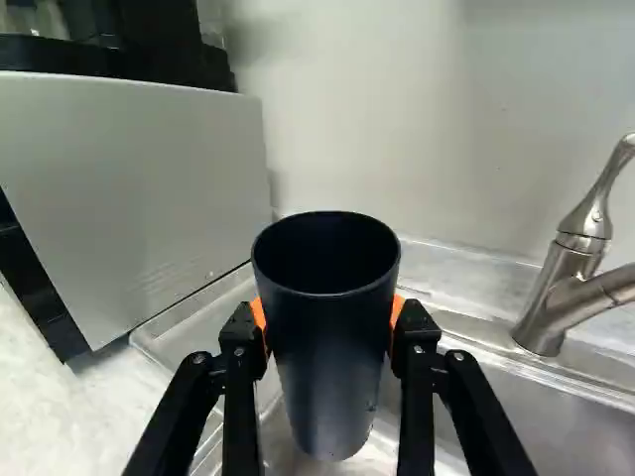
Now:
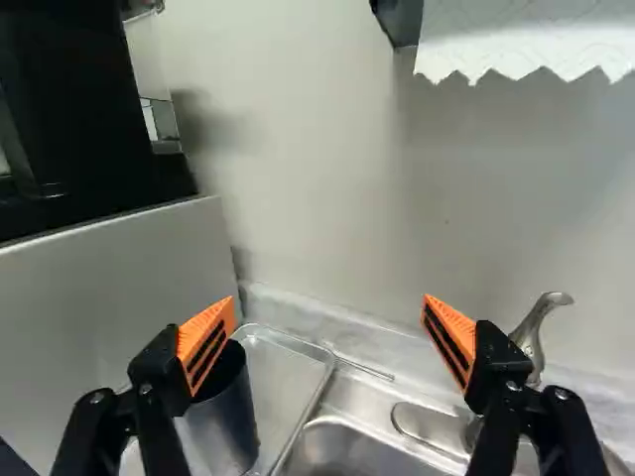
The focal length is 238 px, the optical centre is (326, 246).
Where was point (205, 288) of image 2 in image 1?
[243, 194]
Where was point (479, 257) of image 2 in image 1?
[536, 150]
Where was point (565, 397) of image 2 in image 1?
on the gripper
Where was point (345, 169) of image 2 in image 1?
[394, 62]
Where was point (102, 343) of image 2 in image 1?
[151, 213]
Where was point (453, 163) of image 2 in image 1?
[516, 40]
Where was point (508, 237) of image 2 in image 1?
[571, 122]
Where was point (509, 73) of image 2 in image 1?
out of view
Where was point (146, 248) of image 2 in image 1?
[193, 128]
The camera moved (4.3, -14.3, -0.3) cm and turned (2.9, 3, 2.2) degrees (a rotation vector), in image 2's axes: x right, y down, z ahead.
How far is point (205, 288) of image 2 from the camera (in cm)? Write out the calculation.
Same point in image 1: (243, 194)
Lens distortion: small
Corrected for the turn = (243, 194) rotated by (-2.9, -3, -2.2) degrees = (228, 209)
Shift in y = 209 - 288 = -79 px
Pixels from centre = 209 - 246 = -37 px
Depth = (focal length * move down - pixels from centre * move ahead) / shift = (238 * (-14.3) - (-37) * (-0.3)) / (-79) = (-3403.4 - 11.1) / (-79) = -3414.5 / (-79) = 43.2 cm
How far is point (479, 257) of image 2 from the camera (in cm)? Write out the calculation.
Same point in image 1: (536, 150)
Lens distortion: small
Corrected for the turn = (536, 150) rotated by (-2.9, -3, -2.2) degrees = (508, 160)
Shift in y = 160 - 257 = -97 px
Pixels from centre = 160 - 246 = -86 px
Depth = (focal length * move down - pixels from centre * move ahead) / shift = (238 * (-14.3) - (-86) * (-0.3)) / (-97) = (-3403.4 - 25.8) / (-97) = -3429.2 / (-97) = 35.4 cm
